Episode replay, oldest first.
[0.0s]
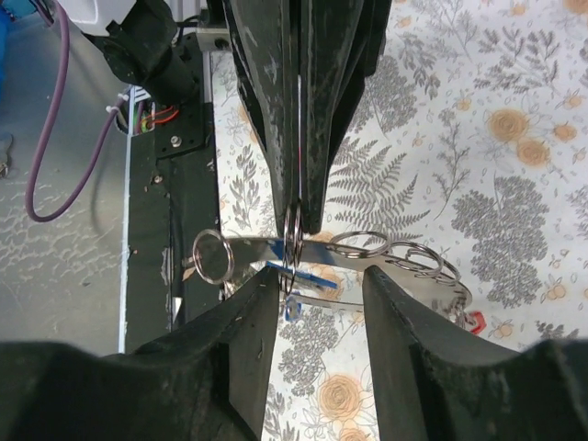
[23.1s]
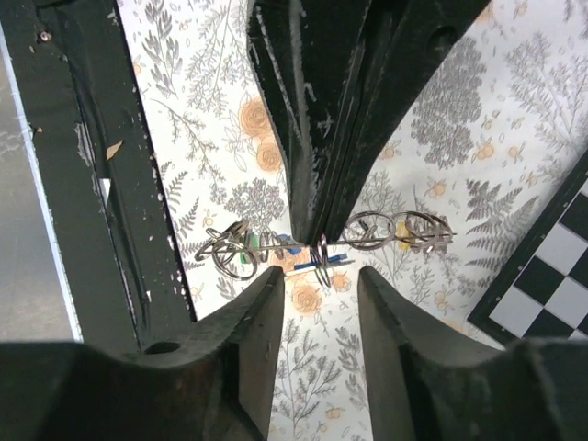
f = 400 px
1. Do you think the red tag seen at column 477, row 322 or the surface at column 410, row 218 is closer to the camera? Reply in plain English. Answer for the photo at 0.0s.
That would be the red tag seen at column 477, row 322.
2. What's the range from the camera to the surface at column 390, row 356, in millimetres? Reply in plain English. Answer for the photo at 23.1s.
82 mm.
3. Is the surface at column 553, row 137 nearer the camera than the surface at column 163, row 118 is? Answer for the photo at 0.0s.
Yes.
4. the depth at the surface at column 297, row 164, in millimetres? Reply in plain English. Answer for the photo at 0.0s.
Estimated at 126 mm.
